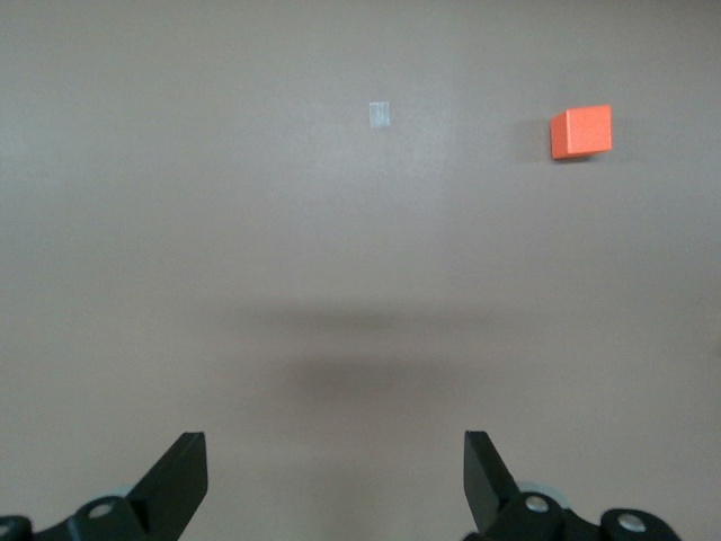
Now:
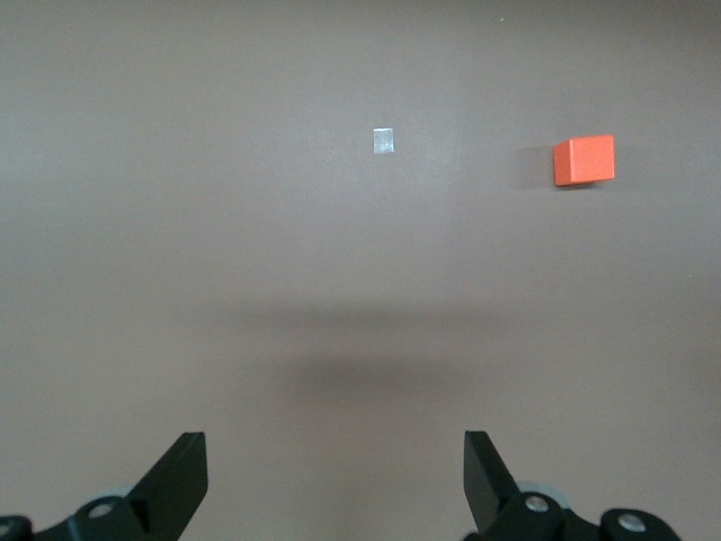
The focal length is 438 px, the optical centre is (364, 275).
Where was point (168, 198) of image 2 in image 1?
[163, 176]
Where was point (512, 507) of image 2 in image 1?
on the gripper
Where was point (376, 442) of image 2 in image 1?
[375, 418]
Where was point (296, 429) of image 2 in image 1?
[295, 406]
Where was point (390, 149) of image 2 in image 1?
[386, 123]
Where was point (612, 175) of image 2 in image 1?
[609, 146]
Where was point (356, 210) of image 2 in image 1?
[352, 185]
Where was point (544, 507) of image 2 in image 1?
on the gripper
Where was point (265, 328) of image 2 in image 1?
[262, 305]
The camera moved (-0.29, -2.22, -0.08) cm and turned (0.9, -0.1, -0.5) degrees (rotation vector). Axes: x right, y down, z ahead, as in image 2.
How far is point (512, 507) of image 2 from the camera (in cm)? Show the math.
Same point in image 1: it moves with the camera, so can't triangulate
Depth ≈ 10.6 cm
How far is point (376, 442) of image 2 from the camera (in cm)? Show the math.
Same point in image 1: (375, 418)
Lens distortion: small
With the camera's turn undone = (375, 418) rotated by (-0.9, 0.1, 0.5) degrees = (375, 426)
Parallax in y = 426 - 442 = -16 px
Pixels from centre = 426 - 275 = 151 px
Depth = (focal length × move down - pixels from centre × move ahead) / parallax = (438 × (-2.22) - 151 × (-0.08)) / (-16) = (-972.36 - (-12.08)) / (-16) = -960.28 / (-16) = 60.0 cm
